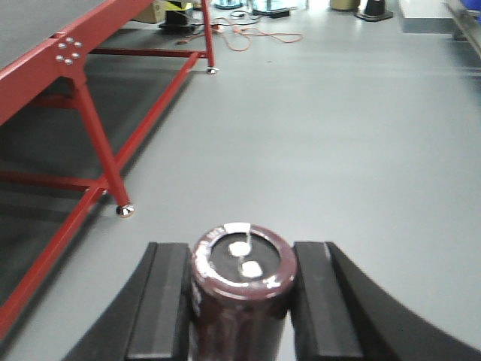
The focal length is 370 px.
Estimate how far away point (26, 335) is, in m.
1.202
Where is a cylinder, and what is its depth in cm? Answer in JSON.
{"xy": [244, 266], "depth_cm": 11.2}
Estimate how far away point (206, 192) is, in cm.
163.9
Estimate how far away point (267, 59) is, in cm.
261.6
